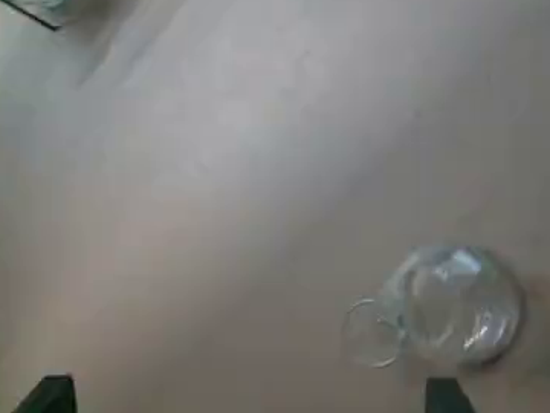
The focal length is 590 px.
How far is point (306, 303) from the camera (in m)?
0.491
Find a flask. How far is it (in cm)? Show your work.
Location: (446, 305)
Edges: (347, 310), (524, 310)
Size in pixels = 524 − 347 = 177 px
Physical size ≈ 13.3 cm
Depth = focal length × physical size ÷ size in pixels = 590 × 13.3 ÷ 177 = 44.3 cm
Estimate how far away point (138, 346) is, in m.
0.584
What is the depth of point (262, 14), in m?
0.537
